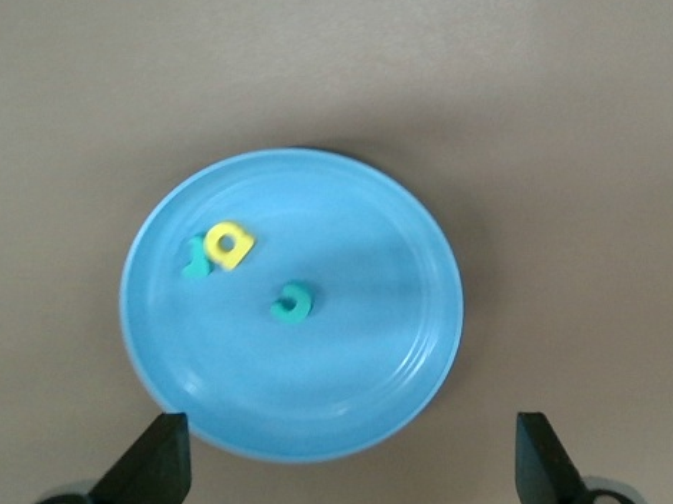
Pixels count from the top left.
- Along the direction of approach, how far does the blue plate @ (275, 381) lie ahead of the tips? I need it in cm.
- 18.8 centimeters.
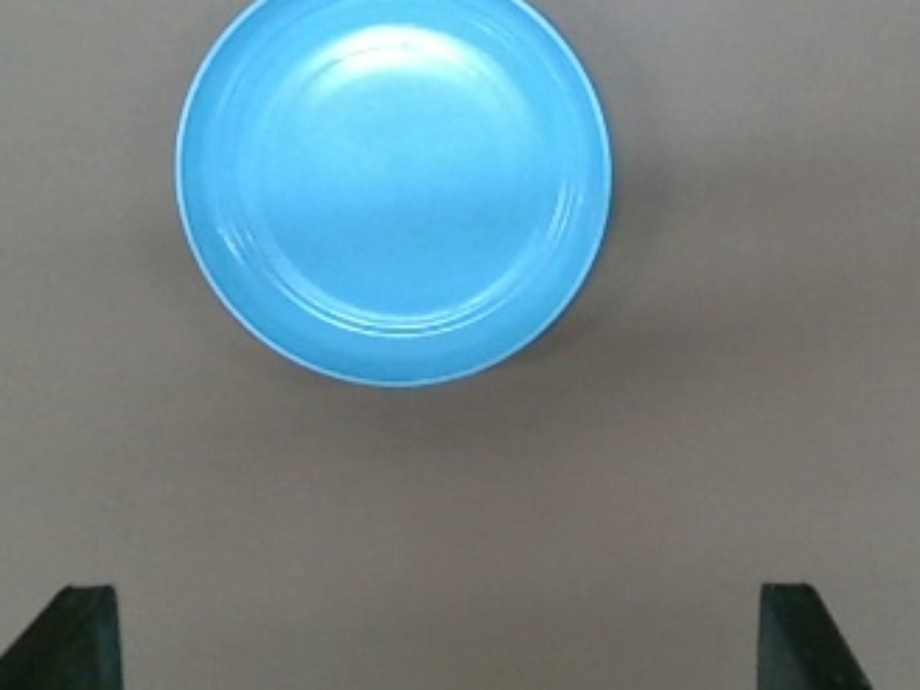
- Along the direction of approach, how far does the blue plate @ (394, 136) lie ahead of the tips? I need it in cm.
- 35.5 centimeters.
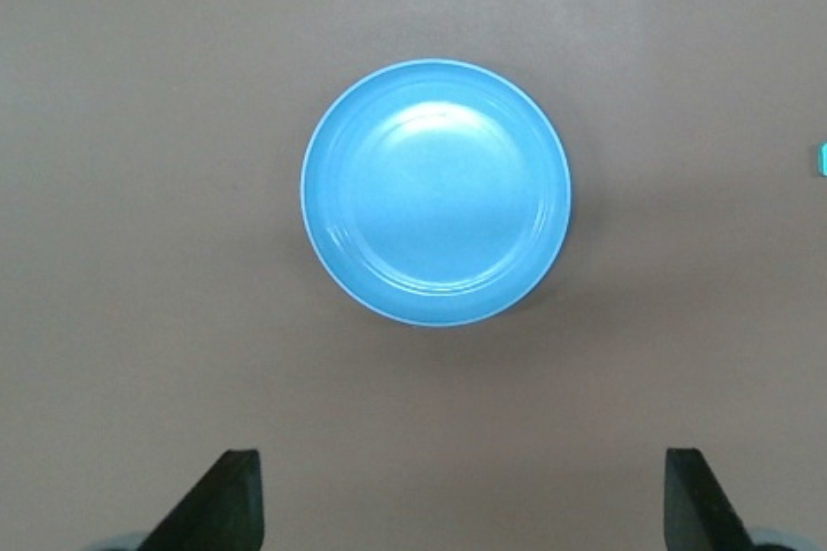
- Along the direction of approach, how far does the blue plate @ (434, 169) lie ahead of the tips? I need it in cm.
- 36.3 centimeters.
